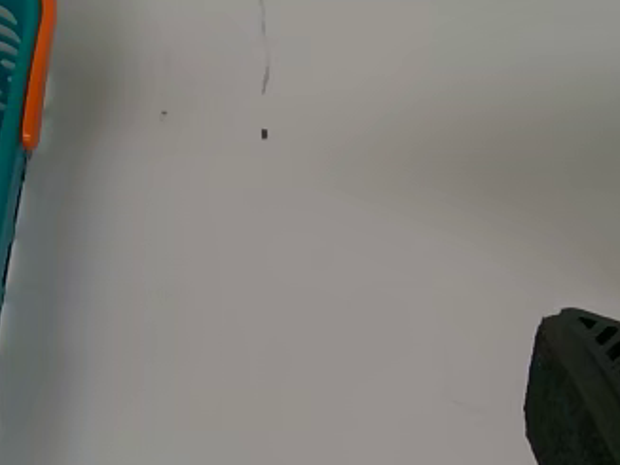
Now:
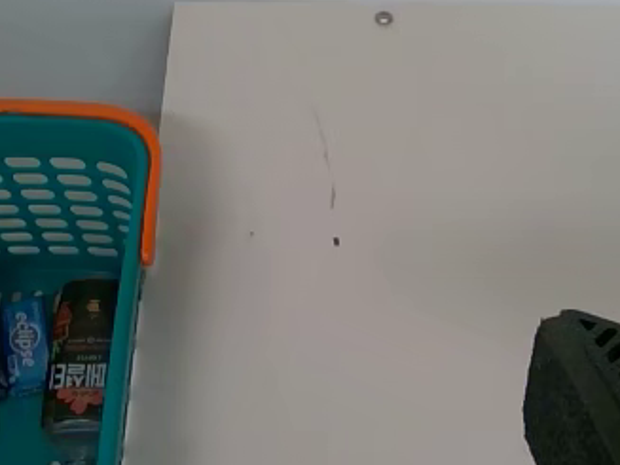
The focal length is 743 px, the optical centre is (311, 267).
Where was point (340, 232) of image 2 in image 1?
[269, 122]
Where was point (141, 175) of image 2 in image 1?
[31, 25]
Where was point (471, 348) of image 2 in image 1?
[402, 273]
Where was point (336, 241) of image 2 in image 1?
[264, 133]
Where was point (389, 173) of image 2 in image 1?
[335, 56]
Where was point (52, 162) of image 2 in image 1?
out of view
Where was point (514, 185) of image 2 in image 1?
[475, 88]
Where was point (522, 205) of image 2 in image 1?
[480, 114]
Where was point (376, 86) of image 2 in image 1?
out of view
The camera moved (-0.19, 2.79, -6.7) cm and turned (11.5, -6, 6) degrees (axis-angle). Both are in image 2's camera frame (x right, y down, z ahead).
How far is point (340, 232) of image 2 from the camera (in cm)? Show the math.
Match in image 1: (269, 122)
Lens distortion: small
Without the rotation = (269, 122) rotated by (-11.5, 6, -6) degrees = (340, 274)
Parallax in y = 274 - 232 = 42 px
Pixels from centre = 274 - 267 = 7 px
Depth = (focal length * move down - pixels from centre * move ahead) / parallax = (743 * 2.79 - 7 * (-6.7)) / 42 = (2072.97 - (-46.9)) / 42 = 2119.87 / 42 = 50.5 cm
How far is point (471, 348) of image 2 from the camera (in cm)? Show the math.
Match in image 1: (402, 273)
Lens distortion: small
Without the rotation = (402, 273) rotated by (-11.5, 6, -6) degrees = (493, 412)
Parallax in y = 412 - 348 = 64 px
Pixels from centre = 412 - 267 = 145 px
Depth = (focal length * move down - pixels from centre * move ahead) / parallax = (743 * 2.79 - 145 * (-6.7)) / 64 = (2072.97 - (-971.5)) / 64 = 3044.47 / 64 = 47.6 cm
